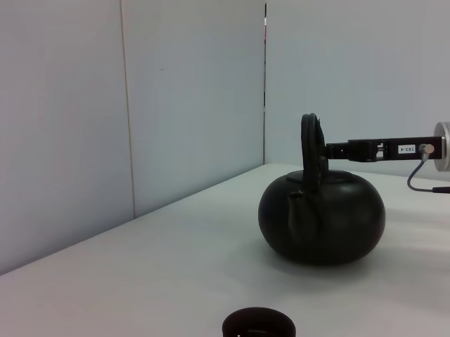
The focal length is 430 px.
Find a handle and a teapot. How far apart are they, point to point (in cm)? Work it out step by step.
Handle: pixel (309, 140), depth ≈ 42.2 cm
Teapot: pixel (323, 218), depth ≈ 41.7 cm
Gap in the image plane ≈ 7.7 cm
Depth gap = 42.2 − 41.7 = 0.5 cm
Total distance = √(gap in the image plane² + depth gap²) = √(7.7² + 0.5²) = 7.7 cm
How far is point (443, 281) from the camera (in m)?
0.422
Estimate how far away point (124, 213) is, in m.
0.625
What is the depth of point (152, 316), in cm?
37.6
